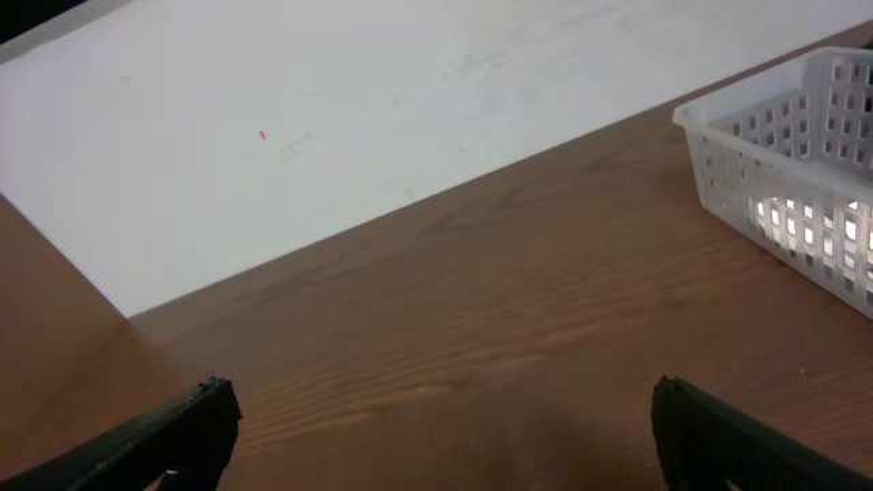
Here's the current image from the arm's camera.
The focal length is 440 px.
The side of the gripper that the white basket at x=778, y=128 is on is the right.
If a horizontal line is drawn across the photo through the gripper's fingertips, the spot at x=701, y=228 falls above it.
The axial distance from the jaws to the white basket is 29.1 cm.
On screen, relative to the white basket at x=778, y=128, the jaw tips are lower.
